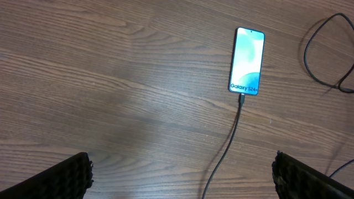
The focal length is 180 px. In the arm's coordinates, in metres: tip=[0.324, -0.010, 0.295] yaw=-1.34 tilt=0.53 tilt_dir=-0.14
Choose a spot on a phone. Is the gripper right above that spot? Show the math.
Phone: pixel (246, 61)
Spot straight below the gripper: (147, 120)
Error right in the image: about 0.231 m
Error up in the image: about 0.141 m
Image right, in the arm's axes = (cos(yaw), sin(yaw)) = (cos(-1.34), sin(-1.34)) = (0.229, -0.973)
Image up, in the arm's axes = (-sin(yaw), cos(yaw)) = (0.973, 0.229)
Move = error right * image right + error up * image up = 0.231 * (0.229, -0.973) + 0.141 * (0.973, 0.229) = (0.190, -0.192) m
New position = tip + move = (0.324, -0.010) + (0.190, -0.192) = (0.514, -0.202) m
Length of the move = sqrt(0.190^2 + (-0.192)^2) = 0.270 m
Lined up (within 0.02 m)? 0.270 >= 0.02, so no
